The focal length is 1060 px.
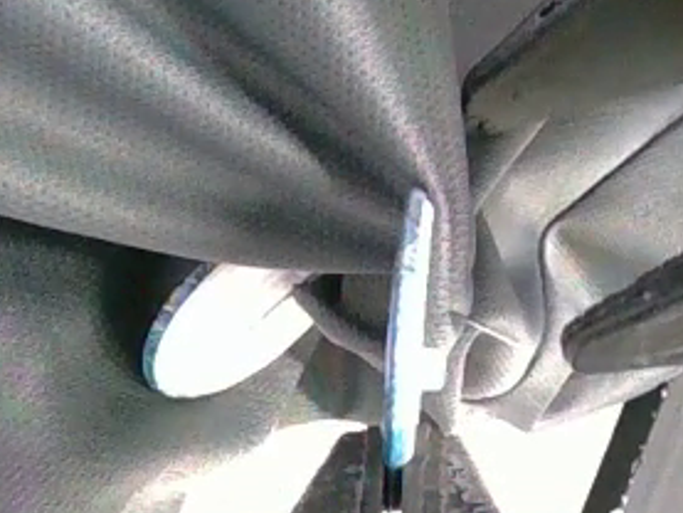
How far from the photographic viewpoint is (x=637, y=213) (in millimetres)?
253

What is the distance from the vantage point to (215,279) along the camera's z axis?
0.170 meters

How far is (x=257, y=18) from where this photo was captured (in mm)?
145

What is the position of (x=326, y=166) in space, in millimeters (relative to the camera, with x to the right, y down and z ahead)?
(-2, -13, 155)

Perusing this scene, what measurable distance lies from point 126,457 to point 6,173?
5.0 centimetres

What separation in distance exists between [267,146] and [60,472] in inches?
2.29

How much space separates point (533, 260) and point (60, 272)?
10.8 cm

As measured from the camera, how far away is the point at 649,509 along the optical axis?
30.7cm

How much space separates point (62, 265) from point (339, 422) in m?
0.079

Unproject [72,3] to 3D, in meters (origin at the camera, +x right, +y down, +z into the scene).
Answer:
(-0.035, -0.033, 0.144)

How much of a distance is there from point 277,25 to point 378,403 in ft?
0.309

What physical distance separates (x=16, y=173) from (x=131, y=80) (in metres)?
0.021

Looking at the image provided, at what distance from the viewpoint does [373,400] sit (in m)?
0.215

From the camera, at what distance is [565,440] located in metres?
0.279

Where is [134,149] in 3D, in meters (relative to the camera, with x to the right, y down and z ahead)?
(-0.029, -0.015, 0.154)

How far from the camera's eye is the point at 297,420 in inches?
8.50

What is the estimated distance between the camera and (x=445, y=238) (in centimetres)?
14.9

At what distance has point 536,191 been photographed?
229 mm
